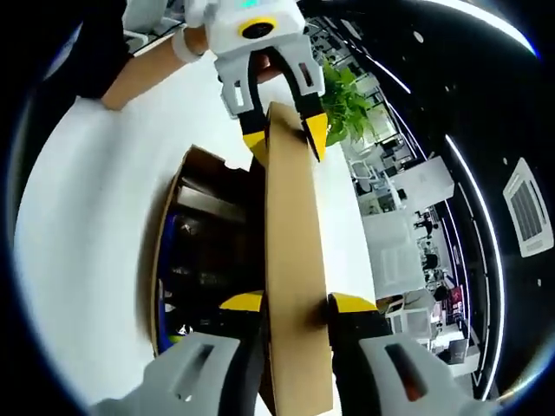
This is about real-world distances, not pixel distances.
Q1. How far do you reckon the spot at (x=143, y=228) is from the spot at (x=373, y=66)?
A1. 662 cm

Q2. What is the true 3D distance from the spot at (x=336, y=155) to the spot at (x=435, y=147)?
A2. 488 cm

Q3. What's the distance to the spot at (x=336, y=155) from the camera position?
A3. 96 cm

Q4. distance camera the spot at (x=435, y=147)
A4. 365 cm

Q5. Which is closest to the camera between the spot at (x=373, y=66) and the spot at (x=143, y=228)?
A5. the spot at (x=143, y=228)

Q6. How far away from the viewer does the spot at (x=317, y=272) sit?
A6. 11 cm

